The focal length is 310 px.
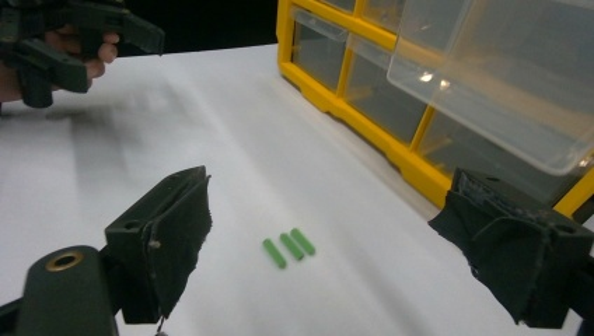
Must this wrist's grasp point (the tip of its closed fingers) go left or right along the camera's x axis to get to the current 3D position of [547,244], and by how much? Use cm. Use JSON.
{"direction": "right", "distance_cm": 4.3}

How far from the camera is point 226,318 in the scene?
0.629 feet

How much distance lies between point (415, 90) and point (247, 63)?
14.13 inches

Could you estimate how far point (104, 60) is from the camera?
0.957ft

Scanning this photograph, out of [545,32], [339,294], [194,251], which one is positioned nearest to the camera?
[194,251]

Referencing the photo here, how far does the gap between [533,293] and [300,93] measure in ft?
1.29

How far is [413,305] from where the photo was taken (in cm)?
21.0

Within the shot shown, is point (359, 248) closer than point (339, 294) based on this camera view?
No

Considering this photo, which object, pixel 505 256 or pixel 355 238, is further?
pixel 355 238

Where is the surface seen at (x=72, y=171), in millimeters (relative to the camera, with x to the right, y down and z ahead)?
(-204, 3, 276)

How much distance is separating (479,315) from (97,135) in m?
0.38

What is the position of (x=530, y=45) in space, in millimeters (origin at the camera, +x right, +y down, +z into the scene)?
(126, -66, 162)

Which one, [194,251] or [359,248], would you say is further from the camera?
[359,248]

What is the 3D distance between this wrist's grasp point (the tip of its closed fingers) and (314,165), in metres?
0.20

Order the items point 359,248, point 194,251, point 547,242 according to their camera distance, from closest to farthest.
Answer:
point 547,242 → point 194,251 → point 359,248

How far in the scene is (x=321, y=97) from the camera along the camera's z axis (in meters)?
0.39

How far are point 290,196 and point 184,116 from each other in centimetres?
17.4

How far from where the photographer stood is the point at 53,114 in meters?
0.34

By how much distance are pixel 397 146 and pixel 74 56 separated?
334 mm

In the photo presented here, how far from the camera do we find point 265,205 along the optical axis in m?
0.27

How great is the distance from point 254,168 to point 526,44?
0.742ft

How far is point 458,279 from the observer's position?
22.9 cm

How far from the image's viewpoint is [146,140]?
31.9cm

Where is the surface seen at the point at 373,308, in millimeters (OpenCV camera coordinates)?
(53, 96, 206)

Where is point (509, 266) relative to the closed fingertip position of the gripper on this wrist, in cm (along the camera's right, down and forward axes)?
(4.2, 1.5, -4.0)

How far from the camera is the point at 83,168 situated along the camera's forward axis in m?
0.28

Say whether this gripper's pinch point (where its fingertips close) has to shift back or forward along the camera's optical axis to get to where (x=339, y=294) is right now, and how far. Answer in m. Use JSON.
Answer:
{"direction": "forward", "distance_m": 0.099}
